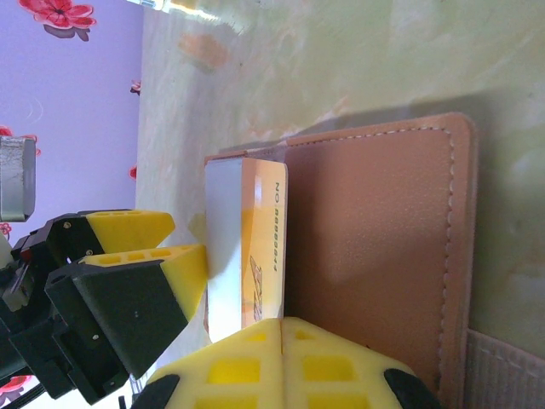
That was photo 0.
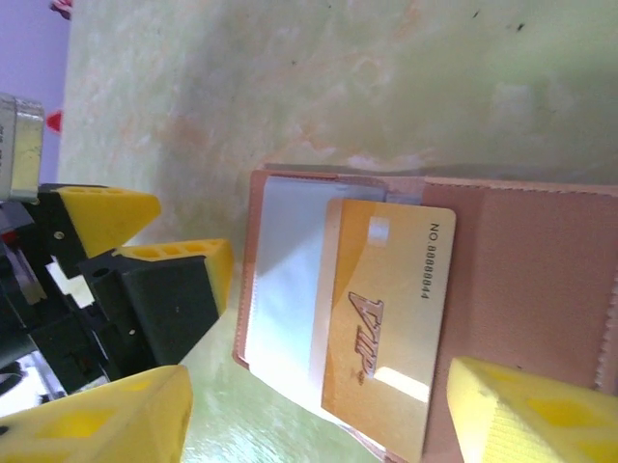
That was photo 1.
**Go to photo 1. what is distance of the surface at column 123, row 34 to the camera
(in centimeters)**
36.7 centimetres

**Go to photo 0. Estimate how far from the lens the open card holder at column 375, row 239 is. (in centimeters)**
8.1 centimetres

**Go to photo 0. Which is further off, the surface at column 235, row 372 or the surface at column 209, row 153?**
The surface at column 209, row 153

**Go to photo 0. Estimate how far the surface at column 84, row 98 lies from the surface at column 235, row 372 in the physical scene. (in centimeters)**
70.6 centimetres

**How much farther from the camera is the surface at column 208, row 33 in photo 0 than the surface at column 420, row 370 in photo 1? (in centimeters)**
10.9 centimetres

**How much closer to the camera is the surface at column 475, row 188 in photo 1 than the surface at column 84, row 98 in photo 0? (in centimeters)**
51.1 centimetres

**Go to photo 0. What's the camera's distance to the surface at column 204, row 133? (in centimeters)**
23.0 centimetres

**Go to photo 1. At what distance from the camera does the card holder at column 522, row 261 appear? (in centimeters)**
10.9 centimetres

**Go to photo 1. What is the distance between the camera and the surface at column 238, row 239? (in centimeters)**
21.7 centimetres

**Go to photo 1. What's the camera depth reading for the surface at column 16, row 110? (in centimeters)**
14.6 centimetres

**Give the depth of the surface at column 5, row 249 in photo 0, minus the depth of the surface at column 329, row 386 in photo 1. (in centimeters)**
4.2 centimetres

